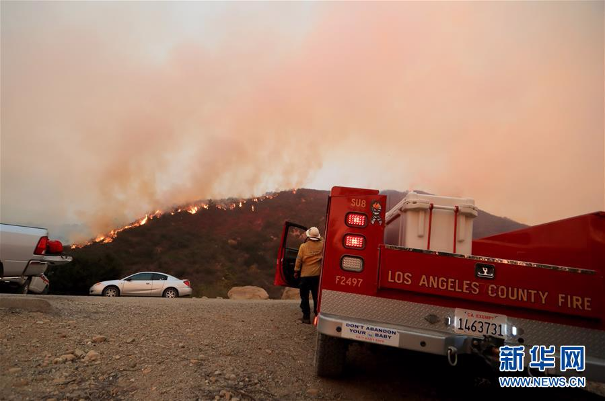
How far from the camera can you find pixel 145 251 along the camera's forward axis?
4459 cm

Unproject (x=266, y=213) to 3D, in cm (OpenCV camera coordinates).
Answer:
(-588, 216, 6769)

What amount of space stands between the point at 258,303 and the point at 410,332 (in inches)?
340

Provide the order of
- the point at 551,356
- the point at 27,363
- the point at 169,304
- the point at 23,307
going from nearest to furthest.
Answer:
the point at 551,356 < the point at 27,363 < the point at 23,307 < the point at 169,304

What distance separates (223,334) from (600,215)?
485cm

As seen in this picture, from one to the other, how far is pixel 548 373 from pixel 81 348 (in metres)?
4.70

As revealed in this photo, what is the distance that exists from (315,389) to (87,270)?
73.4 feet

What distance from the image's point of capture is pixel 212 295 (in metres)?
22.6

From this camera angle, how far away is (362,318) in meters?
3.76

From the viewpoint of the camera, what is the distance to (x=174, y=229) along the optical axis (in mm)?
55094

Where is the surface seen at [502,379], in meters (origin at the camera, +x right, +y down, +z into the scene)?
(1.67, 1.50, 3.43)

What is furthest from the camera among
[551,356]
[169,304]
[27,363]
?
[169,304]

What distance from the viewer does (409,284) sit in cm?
372

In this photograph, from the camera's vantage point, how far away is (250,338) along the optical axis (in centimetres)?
589

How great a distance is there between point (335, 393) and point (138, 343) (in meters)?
2.61

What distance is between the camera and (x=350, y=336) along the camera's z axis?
3.57 metres

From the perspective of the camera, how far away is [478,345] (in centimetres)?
324

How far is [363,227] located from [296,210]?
67.4 m

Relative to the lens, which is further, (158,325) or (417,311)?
(158,325)

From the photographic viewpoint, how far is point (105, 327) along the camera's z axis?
229 inches

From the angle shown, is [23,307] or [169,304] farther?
[169,304]

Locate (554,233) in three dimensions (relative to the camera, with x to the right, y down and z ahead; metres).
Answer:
(2.57, 0.33, 4.18)

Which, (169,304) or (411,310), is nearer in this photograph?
(411,310)
